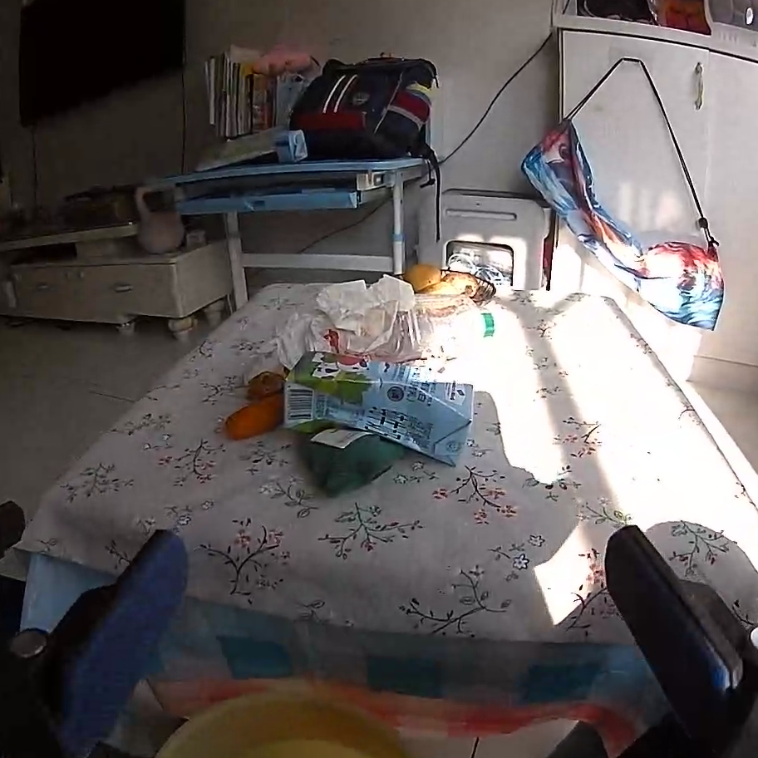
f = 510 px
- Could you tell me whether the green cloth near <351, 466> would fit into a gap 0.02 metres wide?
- no
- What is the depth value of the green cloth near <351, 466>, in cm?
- 29.9 centimetres
